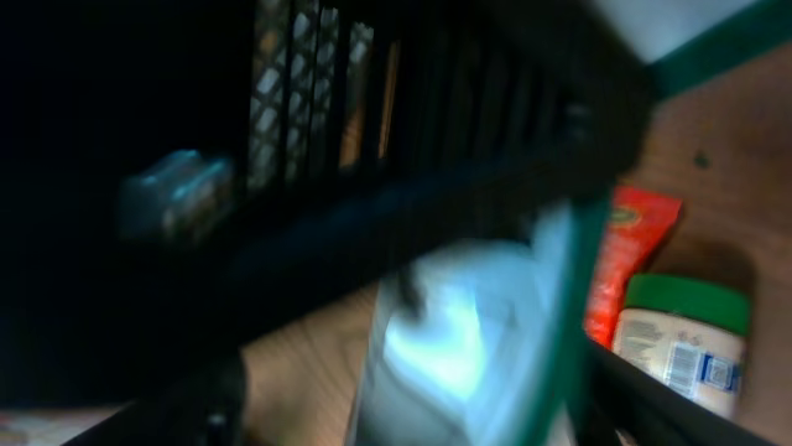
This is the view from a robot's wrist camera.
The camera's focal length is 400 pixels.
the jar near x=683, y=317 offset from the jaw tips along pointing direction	4.8 inches
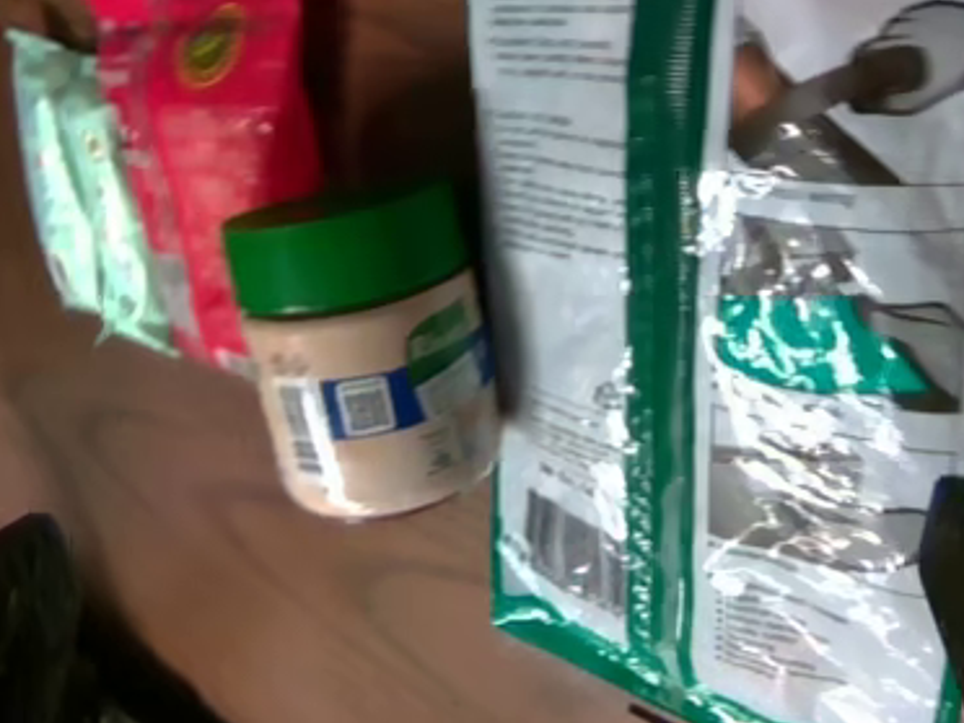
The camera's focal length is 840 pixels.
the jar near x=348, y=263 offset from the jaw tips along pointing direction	4.7 inches
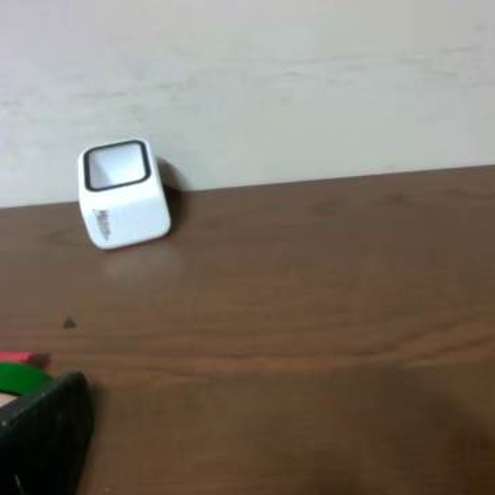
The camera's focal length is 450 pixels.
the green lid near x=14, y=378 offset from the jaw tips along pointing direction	4.9 inches
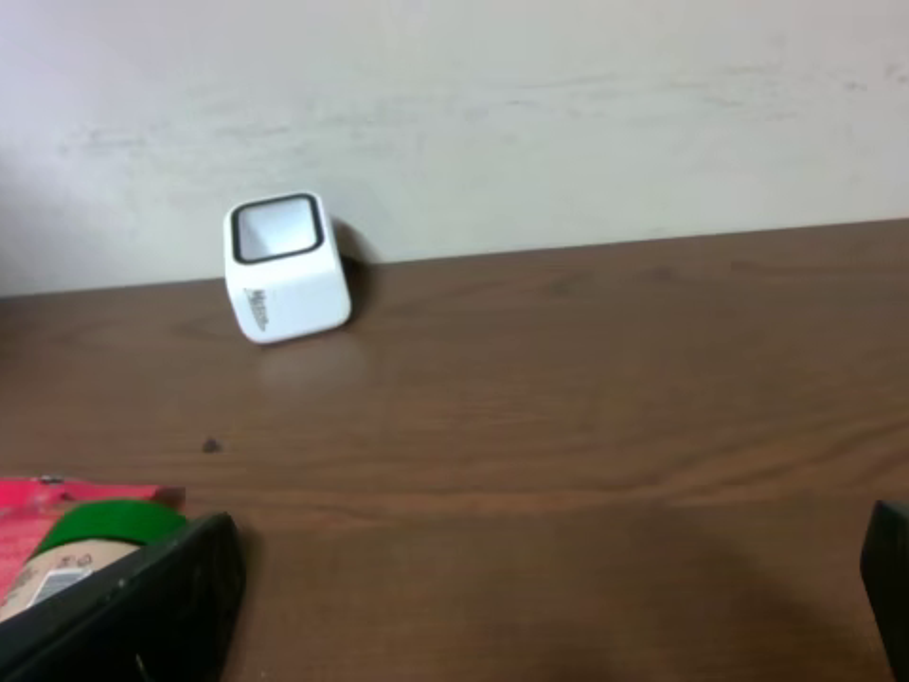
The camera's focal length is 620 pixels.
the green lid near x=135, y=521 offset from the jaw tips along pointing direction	4.9 inches
